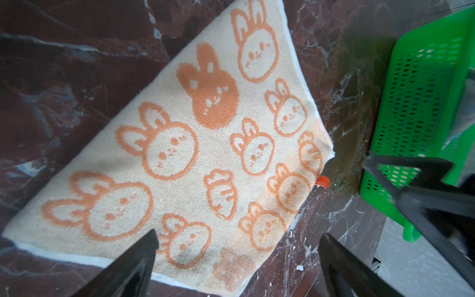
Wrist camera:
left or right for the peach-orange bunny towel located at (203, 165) Going by the photo, left.
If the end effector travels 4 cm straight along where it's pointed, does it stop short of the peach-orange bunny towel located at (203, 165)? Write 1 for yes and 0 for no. 1
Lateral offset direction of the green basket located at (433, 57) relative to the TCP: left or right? right
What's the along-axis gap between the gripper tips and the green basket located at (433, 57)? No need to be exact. 21 cm in the pointing direction.
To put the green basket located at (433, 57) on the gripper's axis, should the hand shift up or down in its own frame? The gripper should go up.
